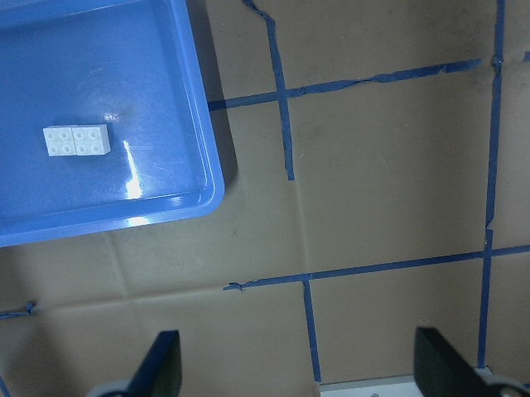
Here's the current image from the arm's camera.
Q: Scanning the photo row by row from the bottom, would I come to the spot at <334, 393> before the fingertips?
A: yes
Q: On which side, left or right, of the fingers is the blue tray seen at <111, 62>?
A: left
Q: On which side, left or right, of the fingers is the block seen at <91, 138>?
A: left
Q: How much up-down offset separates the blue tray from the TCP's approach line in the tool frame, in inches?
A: 7.2 in up
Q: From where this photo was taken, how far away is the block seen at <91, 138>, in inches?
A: about 17.1 in
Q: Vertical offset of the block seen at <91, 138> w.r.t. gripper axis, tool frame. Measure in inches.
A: 4.0 in up
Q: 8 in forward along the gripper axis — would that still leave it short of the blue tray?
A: yes
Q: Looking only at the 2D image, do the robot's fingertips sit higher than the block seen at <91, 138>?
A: no
